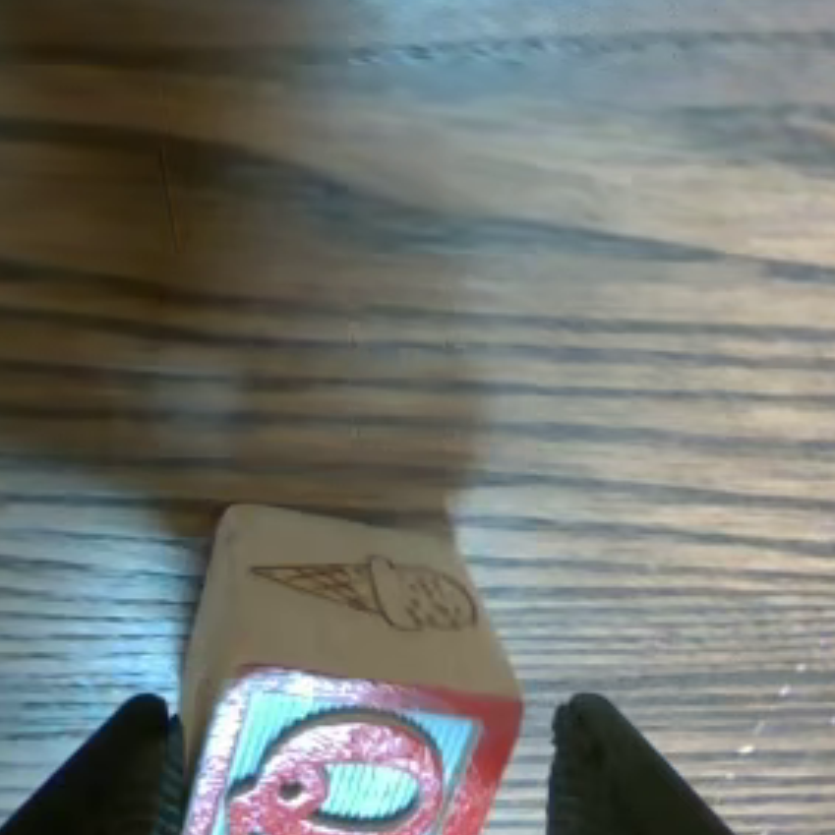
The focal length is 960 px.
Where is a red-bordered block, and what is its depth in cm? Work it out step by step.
Position in the image: (352, 765)
Edge pixels: (195, 776), (488, 813)
Apparent size = √((488 - 195)² + (813 - 776)²) = 295 px
Real size ≈ 2.8 cm
Depth = focal length × real size / apparent size = 960 × 2.8 / 295 = 9.1 cm
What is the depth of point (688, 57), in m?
0.100
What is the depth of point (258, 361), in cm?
10.6
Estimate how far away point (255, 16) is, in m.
0.093
